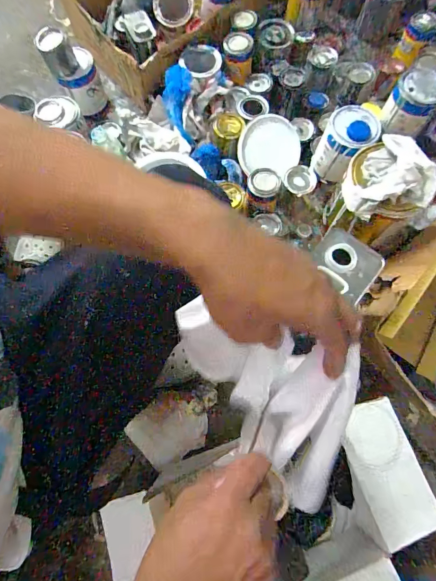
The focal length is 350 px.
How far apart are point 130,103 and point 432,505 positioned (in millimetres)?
1127

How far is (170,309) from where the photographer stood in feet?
1.559

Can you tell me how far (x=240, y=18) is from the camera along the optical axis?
905 mm

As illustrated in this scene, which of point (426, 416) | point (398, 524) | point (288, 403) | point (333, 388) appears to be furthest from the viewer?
point (426, 416)

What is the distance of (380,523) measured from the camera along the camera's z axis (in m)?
0.548

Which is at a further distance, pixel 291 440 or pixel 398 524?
pixel 398 524

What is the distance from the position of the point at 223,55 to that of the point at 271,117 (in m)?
0.254

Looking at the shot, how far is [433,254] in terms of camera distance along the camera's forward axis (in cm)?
67.1

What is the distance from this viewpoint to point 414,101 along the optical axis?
0.749 meters

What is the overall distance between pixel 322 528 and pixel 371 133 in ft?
2.463

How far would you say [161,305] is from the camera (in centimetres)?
47.1

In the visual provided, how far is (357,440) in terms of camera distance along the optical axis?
0.603 m

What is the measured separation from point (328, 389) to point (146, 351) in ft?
0.836

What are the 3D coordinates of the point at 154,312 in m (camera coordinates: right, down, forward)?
(-0.086, 0.030, 0.475)

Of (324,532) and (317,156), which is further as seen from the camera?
(317,156)

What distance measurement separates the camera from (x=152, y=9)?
91.1 centimetres

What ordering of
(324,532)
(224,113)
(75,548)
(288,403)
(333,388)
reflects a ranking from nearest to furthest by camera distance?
(333,388) < (288,403) < (75,548) < (324,532) < (224,113)

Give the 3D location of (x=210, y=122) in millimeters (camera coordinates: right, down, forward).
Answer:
(-18, -401, 832)

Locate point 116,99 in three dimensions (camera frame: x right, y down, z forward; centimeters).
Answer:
(-29.7, -55.5, 100.8)

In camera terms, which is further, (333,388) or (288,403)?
(288,403)

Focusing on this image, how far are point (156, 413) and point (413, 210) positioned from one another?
0.626 metres

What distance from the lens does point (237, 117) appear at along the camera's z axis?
0.821 metres

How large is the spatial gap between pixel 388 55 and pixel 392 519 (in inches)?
41.92
